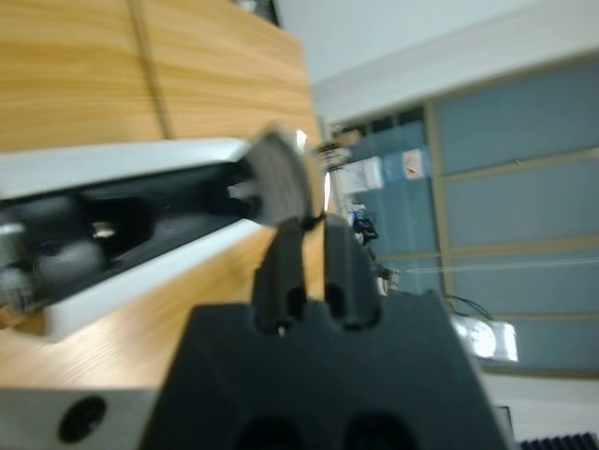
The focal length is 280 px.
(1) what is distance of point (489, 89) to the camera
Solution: approx. 1.94 m
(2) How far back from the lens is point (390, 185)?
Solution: approx. 2.41 m
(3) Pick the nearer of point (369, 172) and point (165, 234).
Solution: point (165, 234)
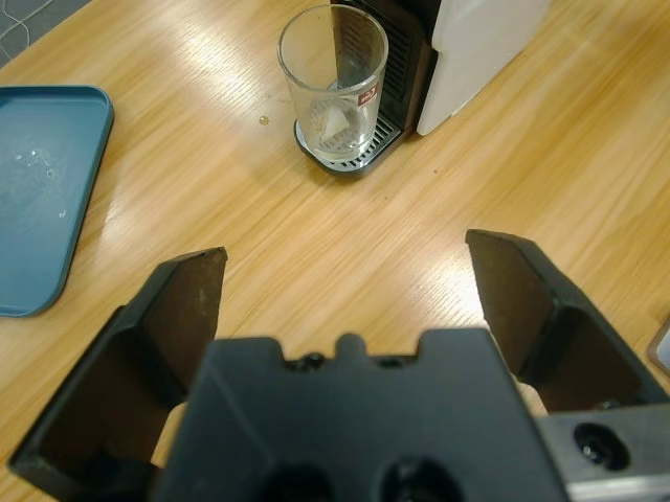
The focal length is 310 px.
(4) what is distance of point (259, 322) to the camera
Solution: approx. 0.27 m
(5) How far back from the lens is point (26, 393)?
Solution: approx. 0.26 m
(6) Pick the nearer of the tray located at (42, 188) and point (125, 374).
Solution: point (125, 374)
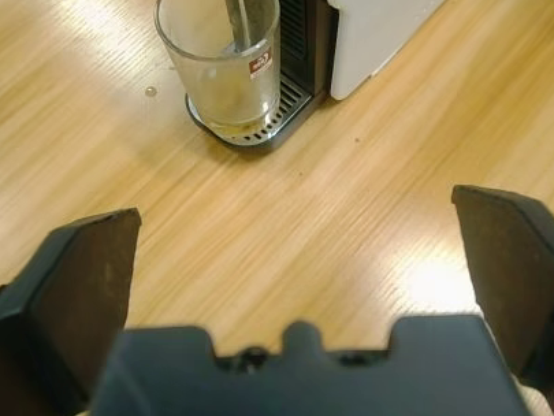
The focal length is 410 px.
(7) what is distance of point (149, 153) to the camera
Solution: approx. 0.34 m
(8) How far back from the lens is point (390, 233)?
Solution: approx. 0.31 m
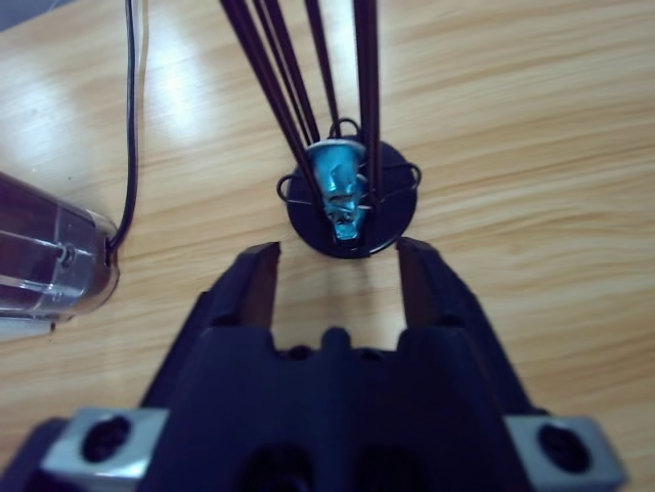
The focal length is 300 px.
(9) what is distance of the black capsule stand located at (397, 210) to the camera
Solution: approx. 0.25 m
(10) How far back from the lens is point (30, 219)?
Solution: approx. 0.20 m
